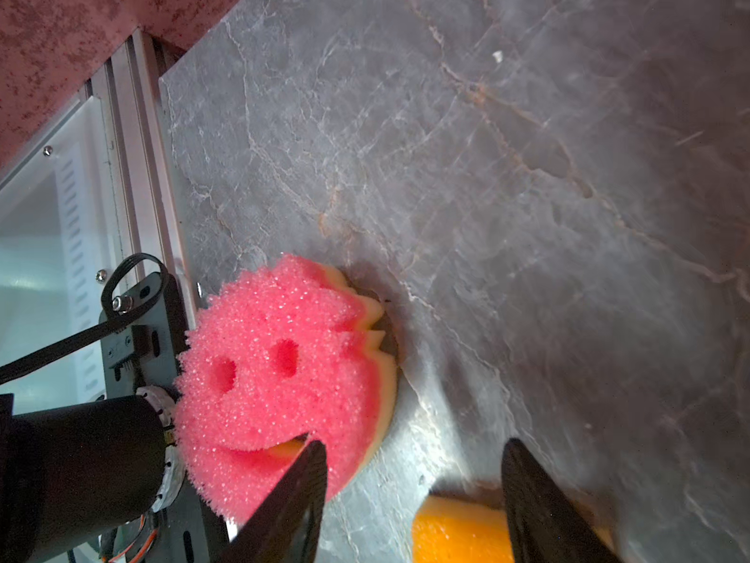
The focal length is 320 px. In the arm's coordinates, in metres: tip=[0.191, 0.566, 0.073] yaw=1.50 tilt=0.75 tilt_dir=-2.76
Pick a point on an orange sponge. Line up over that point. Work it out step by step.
Orange sponge: pixel (456, 535)
Going straight down, the gripper lands at: (449, 421)
Gap right in the picture ≈ 0.005 m
Gap up in the picture ≈ -0.034 m
Picture right, in the arm's axes = (cos(yaw), sin(yaw)) = (cos(1.50), sin(1.50)) = (0.071, 0.997)
Picture up, in the arm's axes = (-sin(yaw), cos(yaw)) = (-0.997, 0.071)
Move = gap right × picture right + gap up × picture up = 0.005 × (0.071, 0.997) + (-0.034) × (-0.997, 0.071) = (0.034, 0.003) m
Goal = tip + move = (0.191, 0.566) + (0.034, 0.003) = (0.225, 0.569) m
Distance to move = √(0.034² + 0.003²) = 0.034 m
Lined up before the move (within 0.02 m)? 0.034 ≥ 0.02, so no
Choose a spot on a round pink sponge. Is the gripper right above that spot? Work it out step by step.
Round pink sponge: pixel (280, 377)
Going straight down, the gripper lands at: (449, 421)
Gap right in the picture ≈ -0.065 m
Gap up in the picture ≈ 0.019 m
Picture right, in the arm's axes = (cos(yaw), sin(yaw)) = (cos(1.50), sin(1.50)) = (0.071, 0.997)
Picture up, in the arm's axes = (-sin(yaw), cos(yaw)) = (-0.997, 0.071)
Move = gap right × picture right + gap up × picture up = -0.065 × (0.071, 0.997) + 0.019 × (-0.997, 0.071) = (-0.024, -0.063) m
Goal = tip + move = (0.191, 0.566) + (-0.024, -0.063) = (0.167, 0.503) m
Distance to move = √((-0.024)² + (-0.063)²) = 0.067 m
Lined up (within 0.02 m)? 0.067 ≥ 0.02, so no
